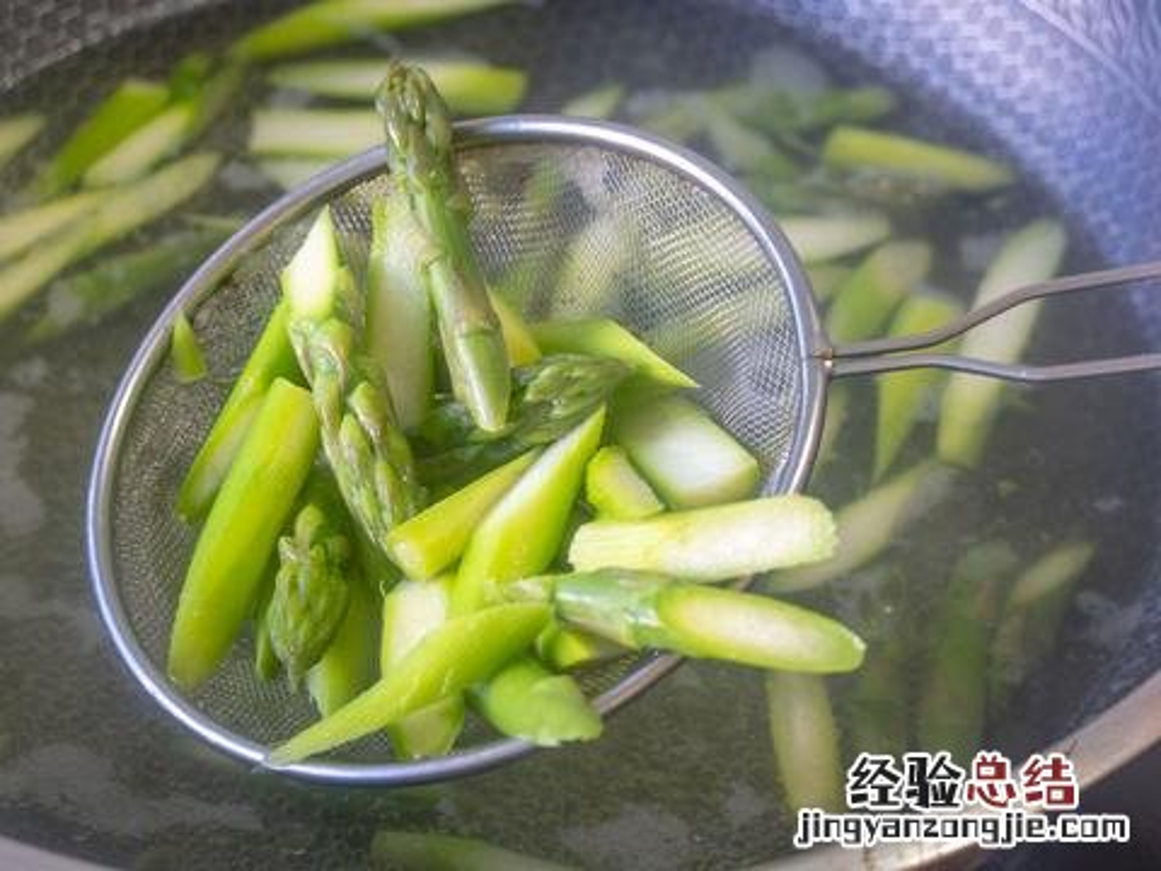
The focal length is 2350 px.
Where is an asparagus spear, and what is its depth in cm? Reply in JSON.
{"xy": [446, 243], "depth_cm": 39.2}
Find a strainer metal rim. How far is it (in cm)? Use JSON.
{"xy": [310, 202], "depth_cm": 43.0}
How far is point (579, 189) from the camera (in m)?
0.43
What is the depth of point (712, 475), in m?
0.38
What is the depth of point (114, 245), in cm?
46.2
